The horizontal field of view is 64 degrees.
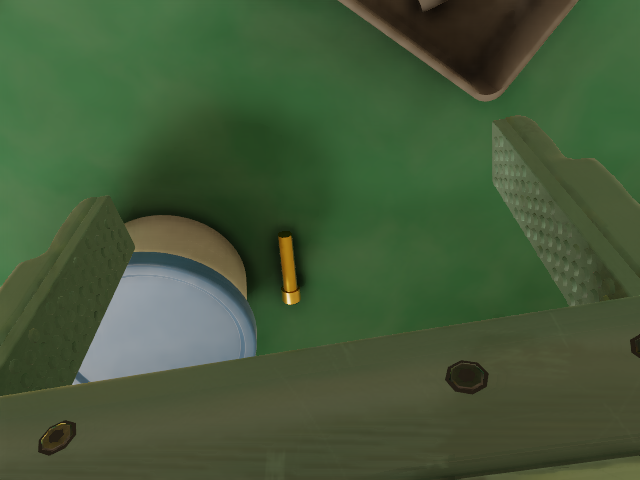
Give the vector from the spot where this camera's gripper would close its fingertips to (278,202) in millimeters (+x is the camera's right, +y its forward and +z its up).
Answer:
(-14, 93, 3)

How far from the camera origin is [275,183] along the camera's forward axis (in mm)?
240

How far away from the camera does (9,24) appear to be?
7.66 inches

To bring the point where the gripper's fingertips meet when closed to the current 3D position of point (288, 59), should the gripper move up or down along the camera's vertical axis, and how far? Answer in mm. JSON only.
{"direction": "up", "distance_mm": 59}

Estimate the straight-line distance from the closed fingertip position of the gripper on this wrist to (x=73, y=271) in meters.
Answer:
0.07

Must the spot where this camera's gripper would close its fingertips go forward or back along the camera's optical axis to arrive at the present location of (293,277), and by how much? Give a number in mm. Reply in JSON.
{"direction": "forward", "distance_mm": 109}

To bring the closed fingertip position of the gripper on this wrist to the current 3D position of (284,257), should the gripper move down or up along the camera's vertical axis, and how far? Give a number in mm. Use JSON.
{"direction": "down", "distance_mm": 24}

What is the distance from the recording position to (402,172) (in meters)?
0.24

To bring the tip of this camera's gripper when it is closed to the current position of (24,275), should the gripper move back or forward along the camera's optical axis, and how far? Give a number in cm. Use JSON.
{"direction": "back", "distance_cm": 3.1}

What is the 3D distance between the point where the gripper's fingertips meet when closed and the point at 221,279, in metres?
0.08

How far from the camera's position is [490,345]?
2.44 inches

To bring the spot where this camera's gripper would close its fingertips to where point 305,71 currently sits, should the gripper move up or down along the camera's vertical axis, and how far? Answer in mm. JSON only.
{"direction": "up", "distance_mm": 55}

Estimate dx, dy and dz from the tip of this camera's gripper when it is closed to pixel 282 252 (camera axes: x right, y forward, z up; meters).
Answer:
(-0.013, 0.101, -0.022)

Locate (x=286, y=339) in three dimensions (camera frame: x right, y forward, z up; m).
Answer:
(-0.019, 0.293, -0.057)

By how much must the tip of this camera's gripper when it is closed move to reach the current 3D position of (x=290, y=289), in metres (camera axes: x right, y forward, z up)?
(-0.010, 0.112, -0.041)

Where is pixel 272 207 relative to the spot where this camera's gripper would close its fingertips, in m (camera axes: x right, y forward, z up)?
(-0.017, 0.095, 0.000)

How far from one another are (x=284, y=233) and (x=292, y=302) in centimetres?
3.8

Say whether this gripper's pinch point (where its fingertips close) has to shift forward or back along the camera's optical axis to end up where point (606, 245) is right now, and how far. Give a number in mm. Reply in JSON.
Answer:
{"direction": "back", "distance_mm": 60}
